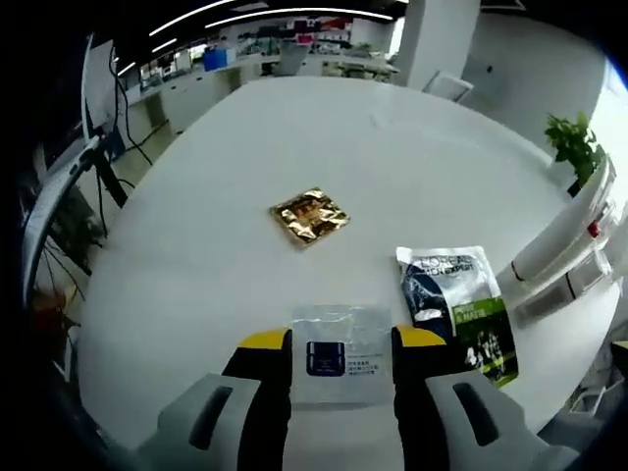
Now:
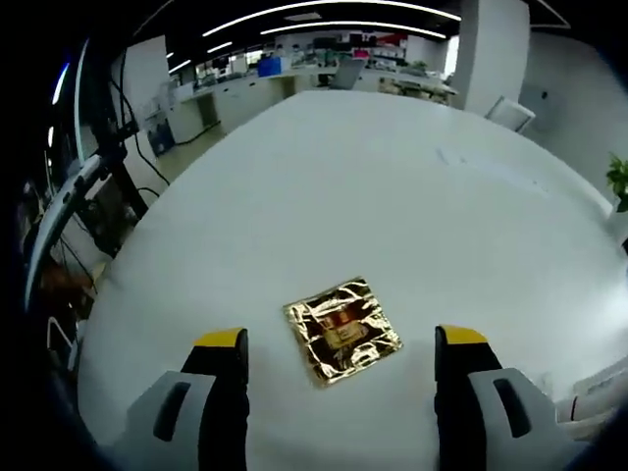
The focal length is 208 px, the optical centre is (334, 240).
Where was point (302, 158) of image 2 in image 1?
[263, 129]
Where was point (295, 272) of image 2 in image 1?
[272, 191]
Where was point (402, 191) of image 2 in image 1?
[340, 142]
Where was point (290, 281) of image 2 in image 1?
[270, 196]
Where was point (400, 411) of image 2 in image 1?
[361, 261]
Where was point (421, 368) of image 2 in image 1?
[368, 233]
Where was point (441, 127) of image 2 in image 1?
[375, 99]
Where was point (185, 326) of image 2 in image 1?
[193, 243]
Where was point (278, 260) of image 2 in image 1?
[259, 187]
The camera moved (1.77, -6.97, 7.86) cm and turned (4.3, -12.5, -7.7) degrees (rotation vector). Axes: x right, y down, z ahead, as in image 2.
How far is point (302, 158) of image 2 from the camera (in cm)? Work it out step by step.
Same point in image 1: (263, 129)
Lens distortion: too large to triangulate
Depth by eye ≈ 28.0 cm
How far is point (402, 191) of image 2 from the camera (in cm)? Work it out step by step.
Same point in image 1: (340, 142)
Lens distortion: too large to triangulate
Depth by eye ≈ 22.6 cm
